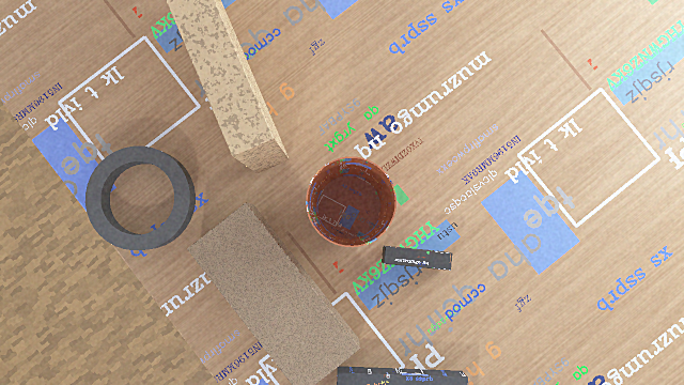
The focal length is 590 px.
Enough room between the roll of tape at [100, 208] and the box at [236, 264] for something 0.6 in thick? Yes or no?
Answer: Yes
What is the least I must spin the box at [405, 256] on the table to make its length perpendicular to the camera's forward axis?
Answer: 6°
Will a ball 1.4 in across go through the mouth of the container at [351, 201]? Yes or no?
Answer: Yes
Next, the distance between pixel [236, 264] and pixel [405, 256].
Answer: 6.7 in
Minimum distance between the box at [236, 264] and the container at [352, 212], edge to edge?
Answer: 1.6 in
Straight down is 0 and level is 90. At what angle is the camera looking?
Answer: 4°
